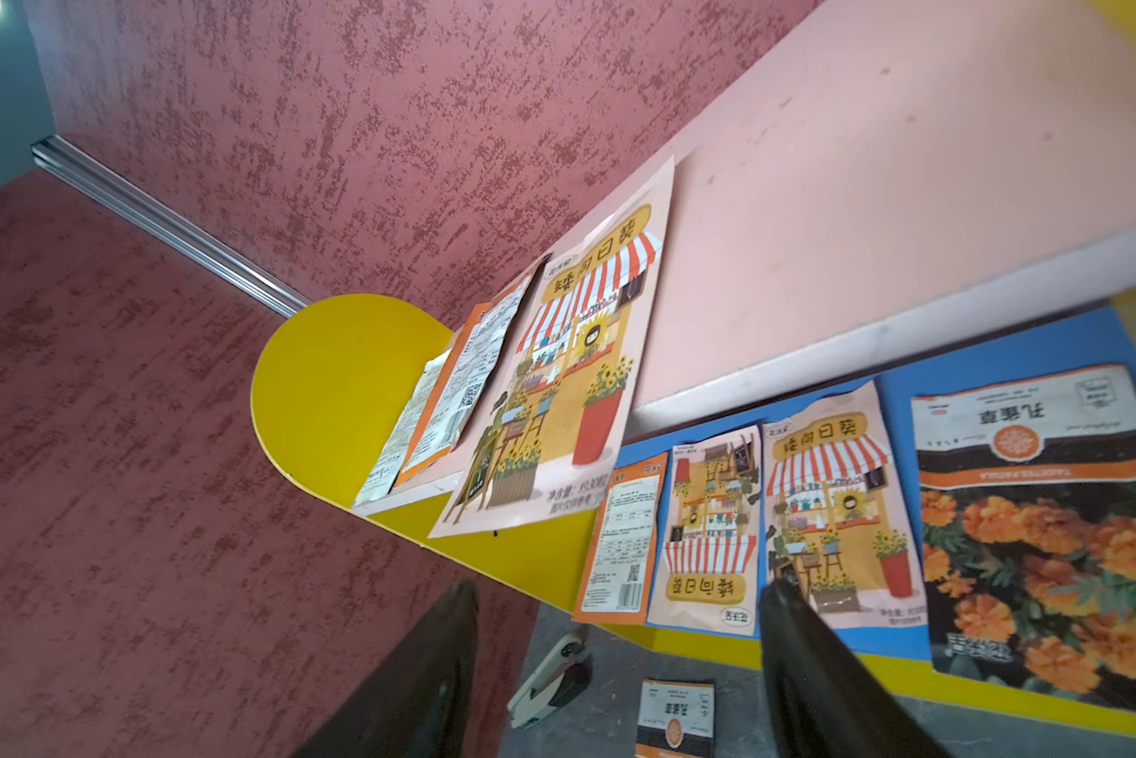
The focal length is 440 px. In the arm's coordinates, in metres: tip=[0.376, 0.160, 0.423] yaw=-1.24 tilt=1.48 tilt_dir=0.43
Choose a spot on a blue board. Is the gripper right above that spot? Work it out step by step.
Blue board: at (1086, 340)
Going straight down, the gripper lands at: (620, 612)
Error right in the picture: about 0.168 m
Error up in the picture: about 0.192 m
Picture right, in the arm's axes = (cos(yaw), sin(yaw)) = (cos(-1.24), sin(-1.24)) = (0.325, -0.946)
Picture up, in the arm's axes = (-sin(yaw), cos(yaw)) = (0.946, 0.325)
Move = error right * picture right + error up * picture up = 0.168 * (0.325, -0.946) + 0.192 * (0.946, 0.325) = (0.236, -0.097) m
Goal = tip + move = (0.376, 0.160) + (0.236, -0.097) = (0.612, 0.063) m
Distance to move = sqrt(0.236^2 + (-0.097)^2) = 0.255 m
Lined up (within 0.02 m)? 0.255 >= 0.02, so no
